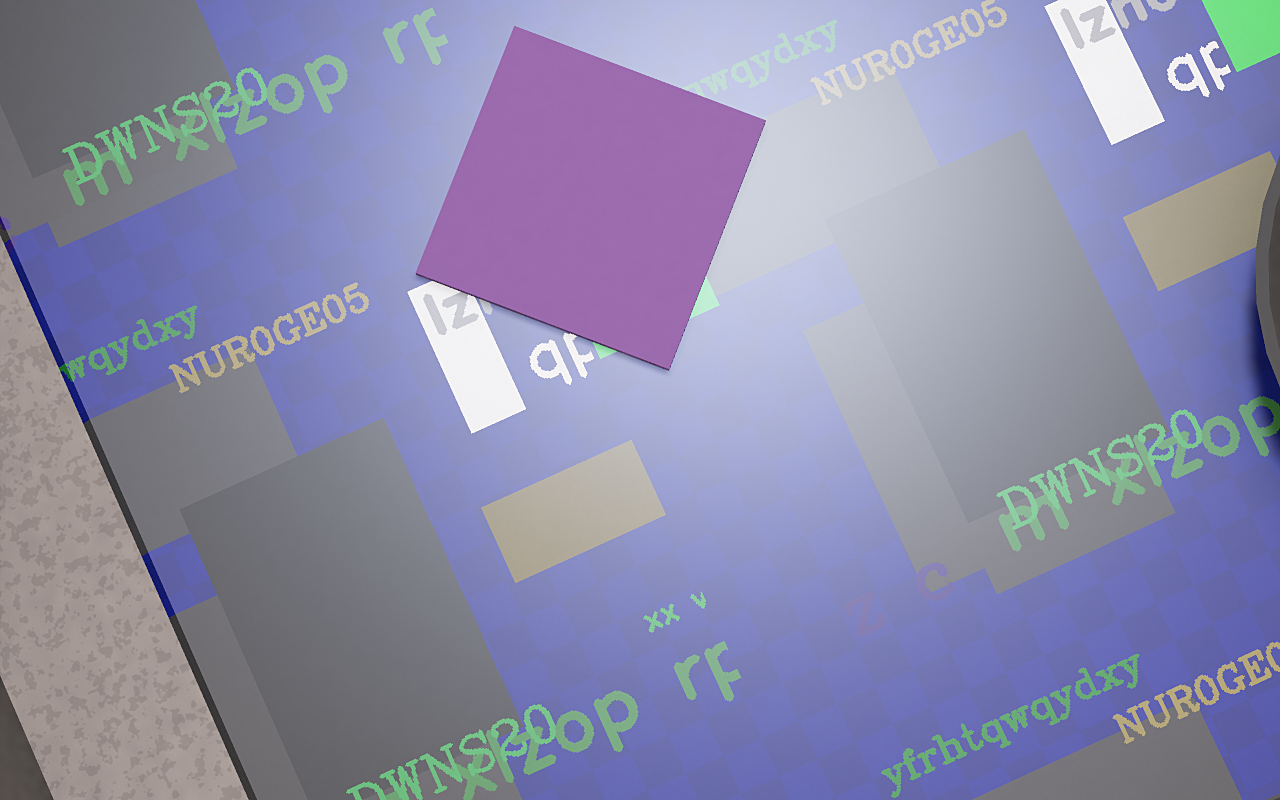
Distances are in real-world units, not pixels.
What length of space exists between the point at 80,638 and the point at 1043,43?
0.859 m

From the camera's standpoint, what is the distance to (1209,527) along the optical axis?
0.914m

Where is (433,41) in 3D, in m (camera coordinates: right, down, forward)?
(-0.050, -0.086, 0.932)

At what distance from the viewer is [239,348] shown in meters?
0.921

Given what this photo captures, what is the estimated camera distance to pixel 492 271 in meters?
0.921

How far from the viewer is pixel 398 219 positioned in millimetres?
925

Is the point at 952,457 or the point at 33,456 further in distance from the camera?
the point at 33,456

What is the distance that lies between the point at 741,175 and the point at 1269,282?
0.128 metres

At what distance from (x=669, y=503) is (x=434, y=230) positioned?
8.6 centimetres

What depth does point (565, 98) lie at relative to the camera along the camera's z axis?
92.7cm

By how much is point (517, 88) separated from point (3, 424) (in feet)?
2.713

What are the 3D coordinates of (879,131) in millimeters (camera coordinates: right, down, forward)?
(57, -64, 928)

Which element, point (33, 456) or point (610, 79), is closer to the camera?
point (610, 79)

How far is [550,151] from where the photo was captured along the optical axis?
0.925 m

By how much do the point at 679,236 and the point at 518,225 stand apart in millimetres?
38

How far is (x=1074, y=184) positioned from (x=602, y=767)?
0.178 m

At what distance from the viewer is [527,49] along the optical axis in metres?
0.929

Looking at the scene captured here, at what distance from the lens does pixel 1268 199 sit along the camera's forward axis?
0.893 metres

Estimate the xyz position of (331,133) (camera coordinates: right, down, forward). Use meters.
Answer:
(-0.074, -0.064, 0.928)

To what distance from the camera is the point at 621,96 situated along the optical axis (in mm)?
927
